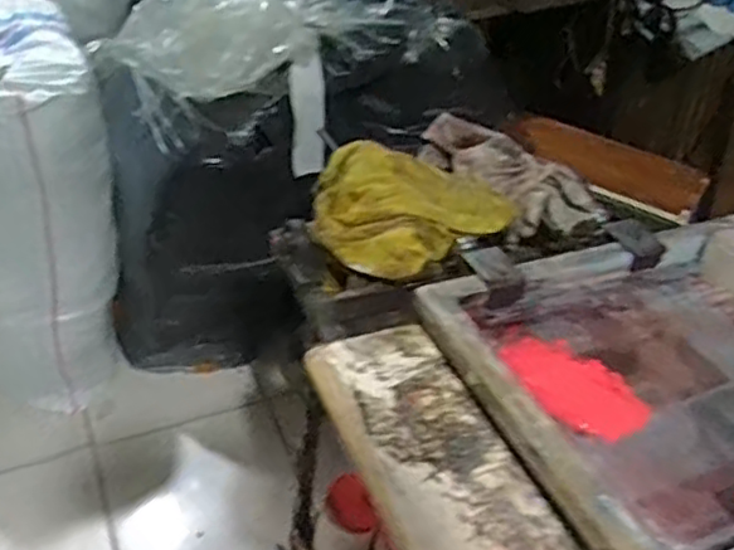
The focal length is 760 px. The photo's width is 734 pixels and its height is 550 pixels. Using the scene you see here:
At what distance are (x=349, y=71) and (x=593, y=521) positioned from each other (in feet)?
3.44

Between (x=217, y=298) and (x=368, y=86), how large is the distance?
60.6 centimetres

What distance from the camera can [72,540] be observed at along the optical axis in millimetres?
1484

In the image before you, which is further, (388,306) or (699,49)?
(699,49)

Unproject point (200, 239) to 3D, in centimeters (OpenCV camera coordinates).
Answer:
(-36.3, -7.7, 166.4)

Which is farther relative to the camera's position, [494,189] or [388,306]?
[494,189]

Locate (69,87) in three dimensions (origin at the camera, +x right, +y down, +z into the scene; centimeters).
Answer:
(-55.4, -34.9, 142.9)

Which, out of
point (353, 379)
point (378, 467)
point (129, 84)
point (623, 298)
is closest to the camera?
point (378, 467)

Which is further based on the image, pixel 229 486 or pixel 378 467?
pixel 229 486

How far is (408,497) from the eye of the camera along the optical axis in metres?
0.77

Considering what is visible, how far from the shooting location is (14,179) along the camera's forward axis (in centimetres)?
146.8

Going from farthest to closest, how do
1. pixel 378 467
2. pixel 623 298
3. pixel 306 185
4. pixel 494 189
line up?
pixel 306 185, pixel 494 189, pixel 623 298, pixel 378 467

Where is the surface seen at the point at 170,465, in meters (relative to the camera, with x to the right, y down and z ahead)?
(-0.418, 0.405, 1.605)

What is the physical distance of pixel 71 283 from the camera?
63.70 inches

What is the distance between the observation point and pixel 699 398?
887 millimetres

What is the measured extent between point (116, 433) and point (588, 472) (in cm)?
128.4

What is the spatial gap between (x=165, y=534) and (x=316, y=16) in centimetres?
106.4

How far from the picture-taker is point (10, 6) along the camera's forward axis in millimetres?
1577

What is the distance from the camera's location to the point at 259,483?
1.60 meters

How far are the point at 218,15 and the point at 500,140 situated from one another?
56.9 cm

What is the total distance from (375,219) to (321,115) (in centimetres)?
50.6

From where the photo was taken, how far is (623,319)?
98.8 centimetres

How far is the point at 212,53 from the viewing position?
134.9 cm
